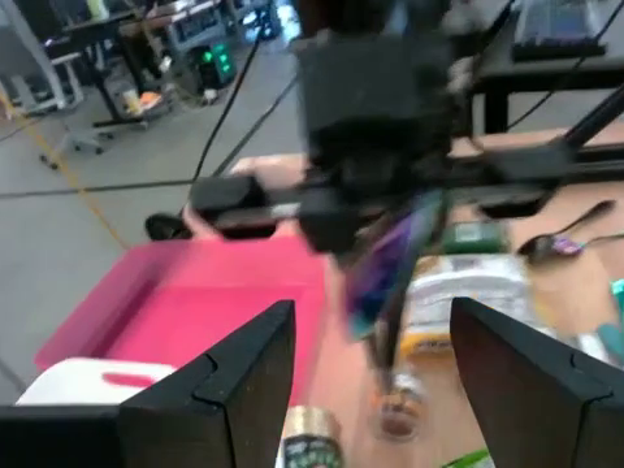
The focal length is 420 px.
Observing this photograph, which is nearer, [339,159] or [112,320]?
[339,159]

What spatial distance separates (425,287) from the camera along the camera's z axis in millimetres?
400

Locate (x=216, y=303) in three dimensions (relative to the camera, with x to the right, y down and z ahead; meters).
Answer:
(-0.115, 0.084, 0.514)

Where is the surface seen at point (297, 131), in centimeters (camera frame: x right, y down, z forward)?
(-10.6, -75.4, 313.3)

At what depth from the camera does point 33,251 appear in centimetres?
257.2

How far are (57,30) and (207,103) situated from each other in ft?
4.389

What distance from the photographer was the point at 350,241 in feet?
0.662

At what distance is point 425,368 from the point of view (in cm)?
37.4

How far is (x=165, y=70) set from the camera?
4.170 meters

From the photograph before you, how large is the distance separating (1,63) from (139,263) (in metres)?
3.830

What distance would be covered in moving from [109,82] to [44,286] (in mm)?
2533

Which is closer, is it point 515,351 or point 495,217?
point 515,351

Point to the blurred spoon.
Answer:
(382, 281)

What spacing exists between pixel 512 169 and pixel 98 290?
0.454 meters

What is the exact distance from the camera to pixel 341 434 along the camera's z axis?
1.016 feet

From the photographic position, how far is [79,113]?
426.1 cm

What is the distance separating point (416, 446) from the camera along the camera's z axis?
32.0 centimetres

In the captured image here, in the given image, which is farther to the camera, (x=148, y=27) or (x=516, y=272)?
(x=148, y=27)
